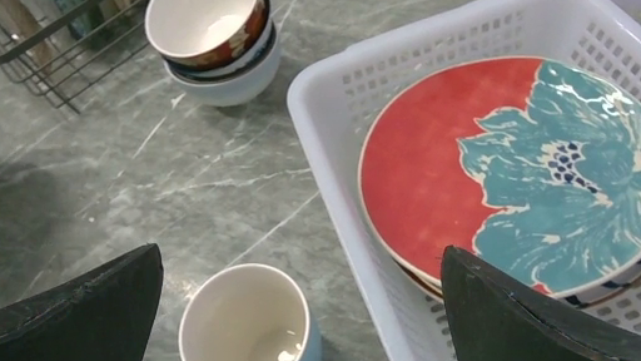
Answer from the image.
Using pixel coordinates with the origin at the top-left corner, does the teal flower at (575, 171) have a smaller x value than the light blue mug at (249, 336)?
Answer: no
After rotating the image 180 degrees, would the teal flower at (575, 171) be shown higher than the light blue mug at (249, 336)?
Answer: no
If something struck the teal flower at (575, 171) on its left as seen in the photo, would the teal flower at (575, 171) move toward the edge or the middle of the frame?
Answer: the edge
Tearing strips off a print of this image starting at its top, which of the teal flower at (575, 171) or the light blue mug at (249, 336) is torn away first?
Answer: the teal flower
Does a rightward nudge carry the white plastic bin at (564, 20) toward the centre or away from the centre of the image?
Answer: away from the centre
